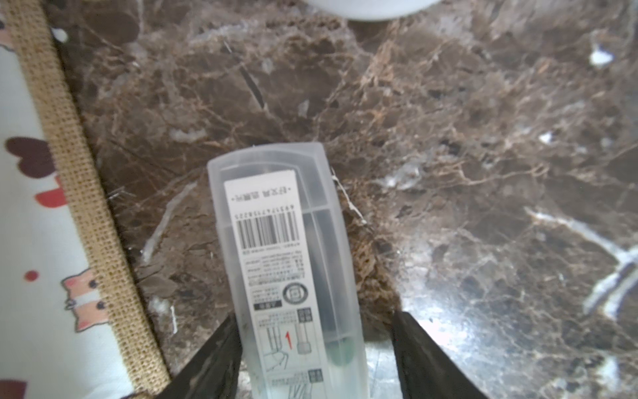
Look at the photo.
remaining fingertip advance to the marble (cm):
2.9
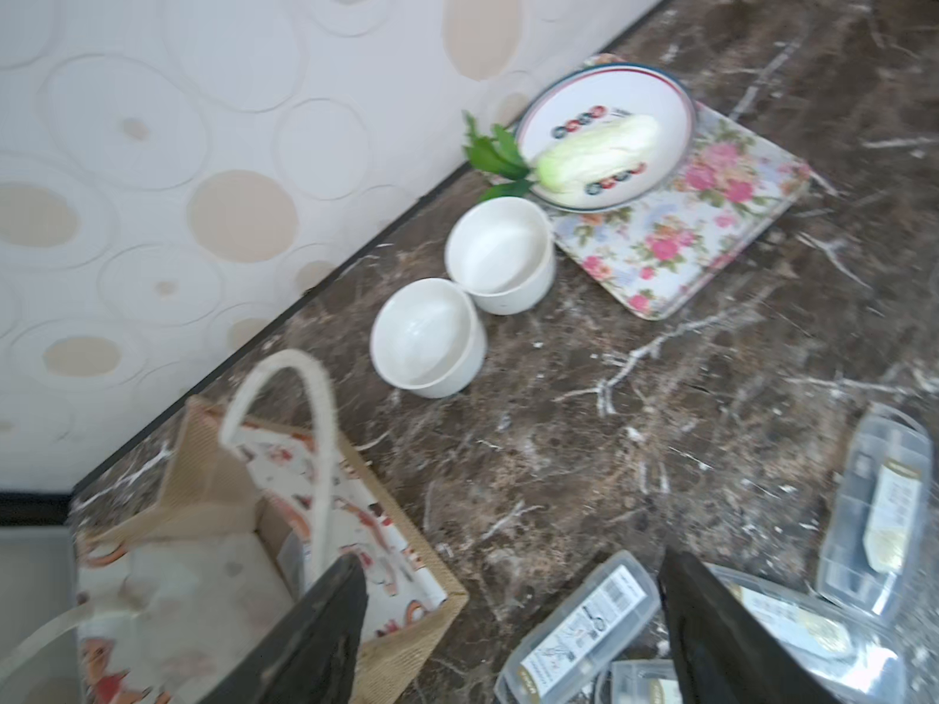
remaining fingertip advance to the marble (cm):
21.6
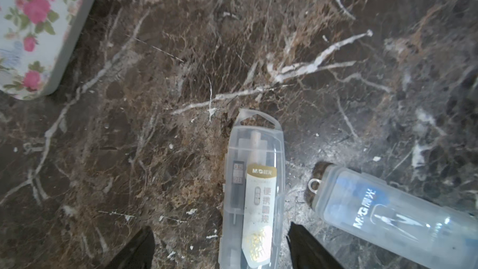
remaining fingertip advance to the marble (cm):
7.4
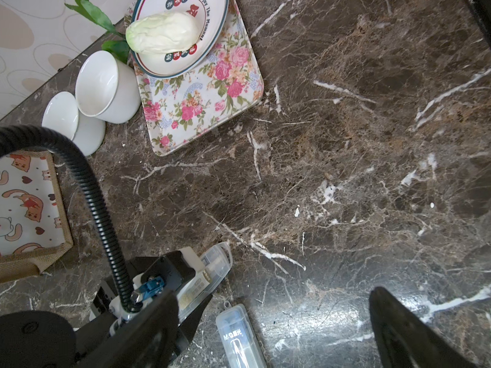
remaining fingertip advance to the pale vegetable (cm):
30.6
